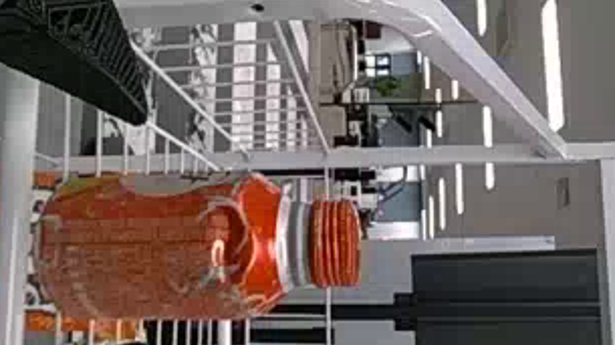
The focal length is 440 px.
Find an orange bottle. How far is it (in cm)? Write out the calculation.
Pixel: (164, 247)
Edge pixels: (35, 246), (357, 246)
Size in pixels = 357 - 35 = 322 px
Actual size ≈ 12.8 cm
Depth = focal length · actual size / size in pixels = 440 · 12.8 / 322 = 17.5 cm
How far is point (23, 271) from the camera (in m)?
0.173
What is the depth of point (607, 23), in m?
3.157
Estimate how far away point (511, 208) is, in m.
4.906
